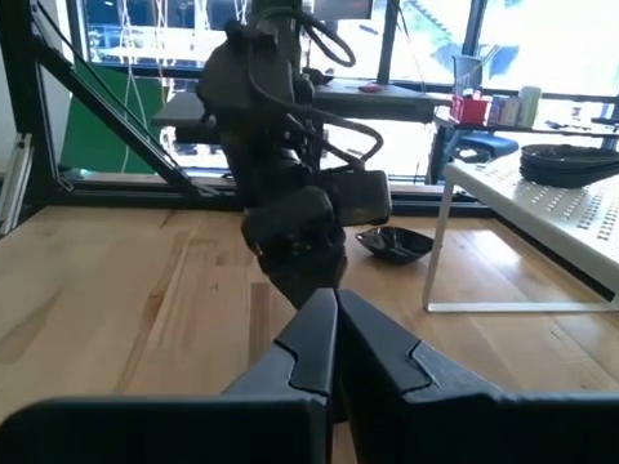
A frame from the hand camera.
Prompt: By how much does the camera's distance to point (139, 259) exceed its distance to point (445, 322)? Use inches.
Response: 2.8 inches

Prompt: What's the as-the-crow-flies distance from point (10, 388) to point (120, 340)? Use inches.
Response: 3.3 inches

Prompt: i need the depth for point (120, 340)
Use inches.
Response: 13.9 inches

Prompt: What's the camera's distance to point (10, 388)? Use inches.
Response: 11.6 inches

